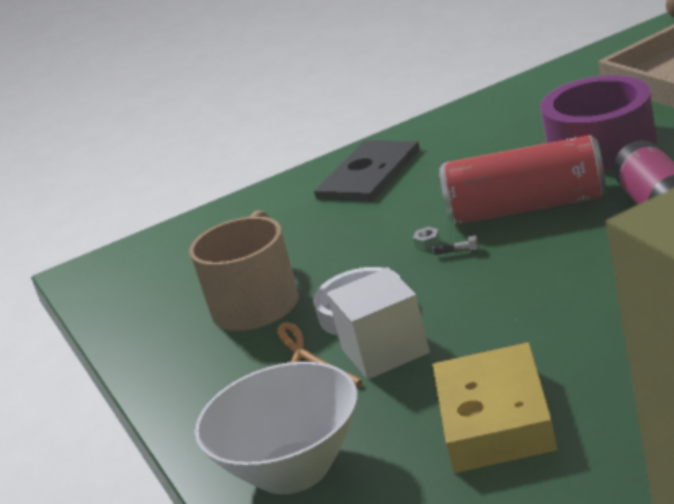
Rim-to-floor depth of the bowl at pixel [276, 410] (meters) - 0.045 metres
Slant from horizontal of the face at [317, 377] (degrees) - 67 degrees
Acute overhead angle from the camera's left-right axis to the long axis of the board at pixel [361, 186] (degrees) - 61 degrees
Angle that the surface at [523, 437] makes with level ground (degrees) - 90 degrees
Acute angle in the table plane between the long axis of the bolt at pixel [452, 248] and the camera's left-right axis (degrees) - 7 degrees
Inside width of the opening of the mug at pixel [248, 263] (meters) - 0.067 metres
